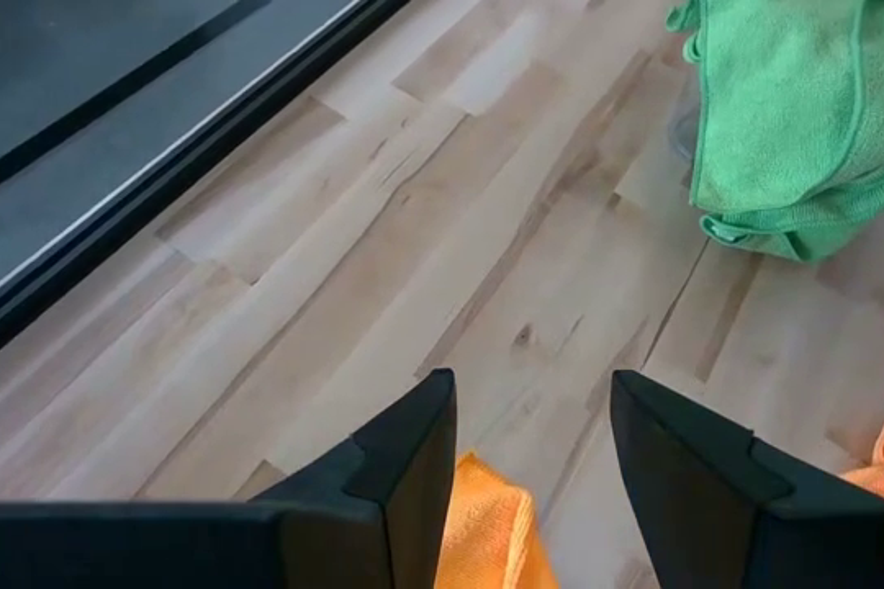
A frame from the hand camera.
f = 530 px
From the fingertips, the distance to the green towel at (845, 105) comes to 32.8 cm.
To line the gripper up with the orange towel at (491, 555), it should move 0.8 cm to the left and 18.9 cm down.
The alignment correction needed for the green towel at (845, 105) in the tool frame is 20.8 cm to the right and 5.7 cm up.
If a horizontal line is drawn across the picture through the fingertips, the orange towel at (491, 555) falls below it.
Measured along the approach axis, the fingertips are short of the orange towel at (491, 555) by 14.1 cm.
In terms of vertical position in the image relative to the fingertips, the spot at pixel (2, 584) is further down.
